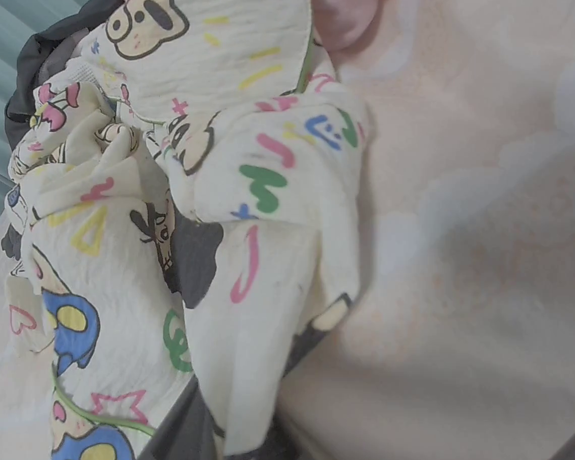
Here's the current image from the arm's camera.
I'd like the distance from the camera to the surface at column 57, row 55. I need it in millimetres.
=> 177
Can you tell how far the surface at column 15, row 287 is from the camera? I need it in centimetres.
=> 12.4
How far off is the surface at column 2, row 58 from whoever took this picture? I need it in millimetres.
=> 554
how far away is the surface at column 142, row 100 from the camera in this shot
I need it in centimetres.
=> 10.1
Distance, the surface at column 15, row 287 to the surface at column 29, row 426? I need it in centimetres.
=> 10.5
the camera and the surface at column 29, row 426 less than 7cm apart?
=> Nope.
